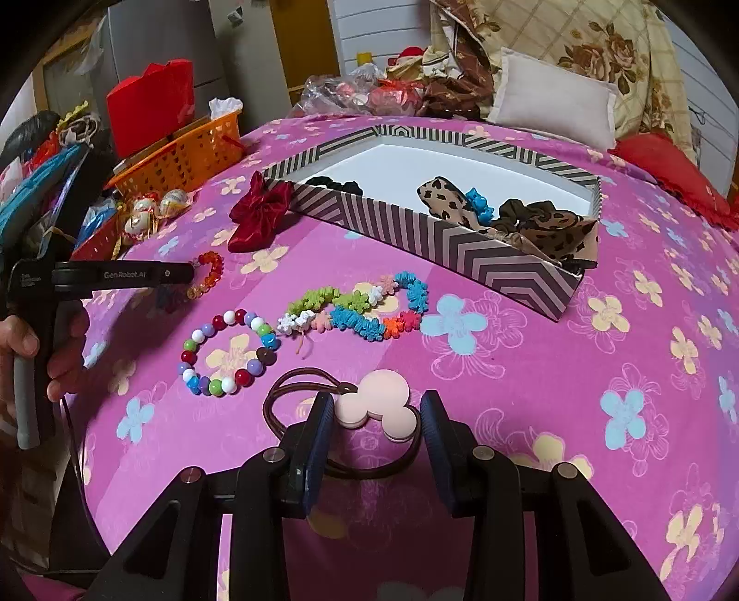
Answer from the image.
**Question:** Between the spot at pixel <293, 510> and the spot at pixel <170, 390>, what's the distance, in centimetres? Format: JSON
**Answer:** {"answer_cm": 14.3}

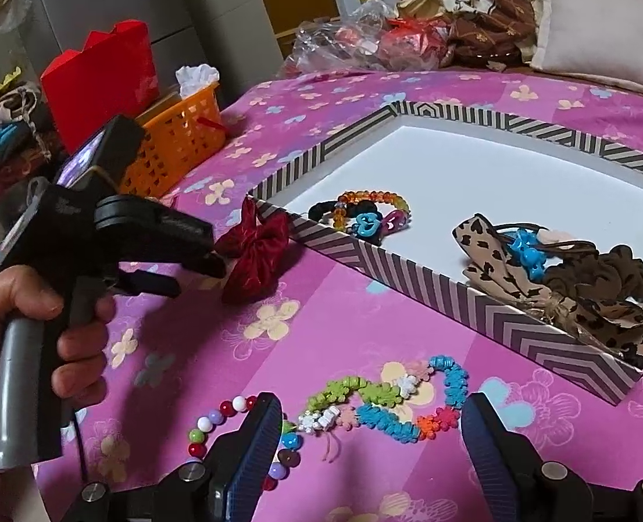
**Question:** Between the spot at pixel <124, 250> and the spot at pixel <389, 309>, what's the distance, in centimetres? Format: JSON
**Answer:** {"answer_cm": 16.4}

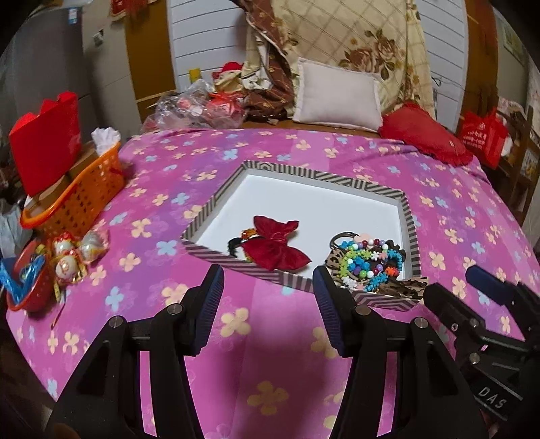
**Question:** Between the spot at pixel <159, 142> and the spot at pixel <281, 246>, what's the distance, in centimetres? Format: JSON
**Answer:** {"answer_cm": 62.0}

